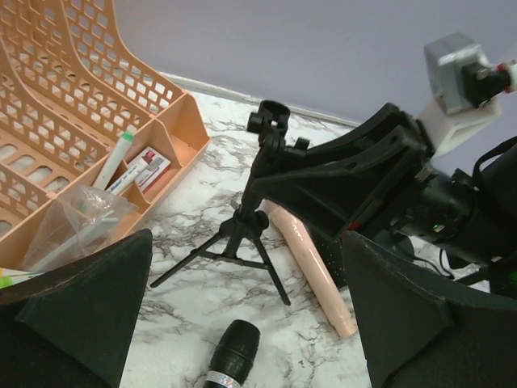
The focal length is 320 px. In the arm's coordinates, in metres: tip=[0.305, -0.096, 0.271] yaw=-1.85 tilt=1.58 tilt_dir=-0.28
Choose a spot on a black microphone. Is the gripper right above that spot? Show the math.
Black microphone: pixel (236, 349)
Going straight down, the gripper lands at: (142, 360)
Error right in the image ≈ 0.085 m
Error up in the image ≈ 0.011 m
Image right, in the arm's axes = (cos(yaw), sin(yaw)) = (cos(-1.85), sin(-1.85)) = (-0.276, -0.961)
Image up, in the arm's axes = (-sin(yaw), cos(yaw)) = (0.961, -0.276)
Move = error right * image right + error up * image up = 0.085 * (-0.276, -0.961) + 0.011 * (0.961, -0.276) = (-0.013, -0.085) m
New position = tip + move = (0.305, -0.096) + (-0.013, -0.085) = (0.292, -0.181) m
Length of the move = sqrt((-0.013)^2 + (-0.085)^2) = 0.086 m
Lined up (within 0.02 m)? 0.086 >= 0.02, so no
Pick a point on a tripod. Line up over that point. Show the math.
Tripod: pixel (248, 221)
Going straight down, the gripper lands at: (142, 360)
Error right in the image ≈ 0.047 m
Error up in the image ≈ 0.093 m
Image right, in the arm's axes = (cos(yaw), sin(yaw)) = (cos(-1.85), sin(-1.85)) = (-0.276, -0.961)
Image up, in the arm's axes = (-sin(yaw), cos(yaw)) = (0.961, -0.276)
Move = error right * image right + error up * image up = 0.047 * (-0.276, -0.961) + 0.093 * (0.961, -0.276) = (0.076, -0.071) m
New position = tip + move = (0.305, -0.096) + (0.076, -0.071) = (0.381, -0.167) m
Length of the move = sqrt(0.076^2 + (-0.071)^2) = 0.104 m
Lined up to begin with (within 0.02 m)? 0.104 >= 0.02, so no
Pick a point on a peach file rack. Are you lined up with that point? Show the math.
Peach file rack: pixel (69, 48)
Going straight down, the gripper lands at: (142, 360)
Error right in the image ≈ -0.179 m
Error up in the image ≈ 0.298 m
Image right, in the arm's axes = (cos(yaw), sin(yaw)) = (cos(-1.85), sin(-1.85)) = (-0.276, -0.961)
Image up, in the arm's axes = (-sin(yaw), cos(yaw)) = (0.961, -0.276)
Move = error right * image right + error up * image up = -0.179 * (-0.276, -0.961) + 0.298 * (0.961, -0.276) = (0.336, 0.090) m
New position = tip + move = (0.305, -0.096) + (0.336, 0.090) = (0.641, -0.006) m
Length of the move = sqrt(0.336^2 + 0.090^2) = 0.348 m
Lined up (within 0.02 m)? 0.348 >= 0.02, so no
